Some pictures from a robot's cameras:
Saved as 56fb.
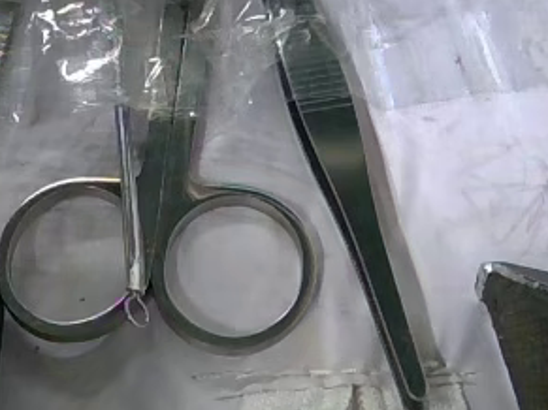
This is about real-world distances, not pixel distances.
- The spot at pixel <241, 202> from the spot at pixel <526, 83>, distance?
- 5.1 cm
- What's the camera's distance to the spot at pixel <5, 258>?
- 10.1 cm
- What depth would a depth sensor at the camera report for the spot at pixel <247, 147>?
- 12.0 cm
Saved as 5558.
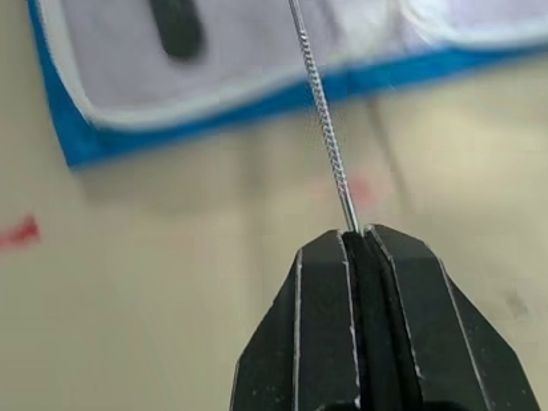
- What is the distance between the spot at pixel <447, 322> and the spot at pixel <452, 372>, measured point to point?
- 0.8 cm
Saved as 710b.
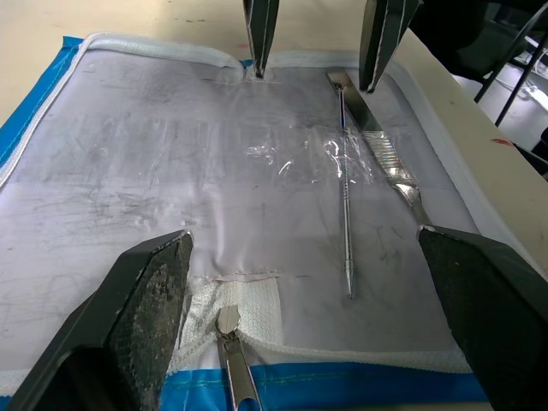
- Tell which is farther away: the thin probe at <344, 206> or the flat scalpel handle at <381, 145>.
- The flat scalpel handle
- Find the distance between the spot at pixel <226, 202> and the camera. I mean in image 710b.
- 12.4 cm
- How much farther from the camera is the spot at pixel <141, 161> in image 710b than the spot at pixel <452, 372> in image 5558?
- 7.7 cm
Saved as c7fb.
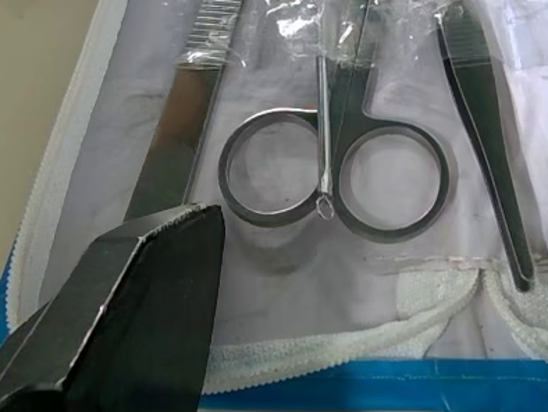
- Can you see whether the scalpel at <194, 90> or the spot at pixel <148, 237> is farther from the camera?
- The scalpel at <194, 90>
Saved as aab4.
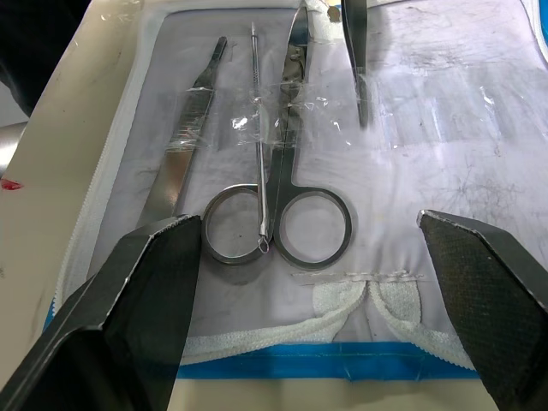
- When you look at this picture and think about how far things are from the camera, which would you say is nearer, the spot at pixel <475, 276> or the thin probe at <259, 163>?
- The spot at pixel <475, 276>
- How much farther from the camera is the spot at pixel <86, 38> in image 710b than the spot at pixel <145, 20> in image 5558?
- 4.4 cm
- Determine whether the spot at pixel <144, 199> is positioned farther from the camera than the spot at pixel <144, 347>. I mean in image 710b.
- Yes
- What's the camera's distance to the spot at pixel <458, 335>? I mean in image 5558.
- 6.2 cm
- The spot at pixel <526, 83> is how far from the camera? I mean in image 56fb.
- 12.8 cm
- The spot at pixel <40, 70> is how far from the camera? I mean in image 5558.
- 14.6 cm
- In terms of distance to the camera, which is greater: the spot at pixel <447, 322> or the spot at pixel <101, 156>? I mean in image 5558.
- The spot at pixel <101, 156>
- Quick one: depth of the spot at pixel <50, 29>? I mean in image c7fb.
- 15.3 cm
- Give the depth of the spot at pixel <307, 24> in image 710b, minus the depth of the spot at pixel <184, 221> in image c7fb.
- 16.5 cm
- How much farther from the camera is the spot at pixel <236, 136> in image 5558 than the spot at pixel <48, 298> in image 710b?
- 4.5 cm
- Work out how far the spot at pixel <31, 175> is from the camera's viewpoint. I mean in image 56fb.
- 11.4 cm
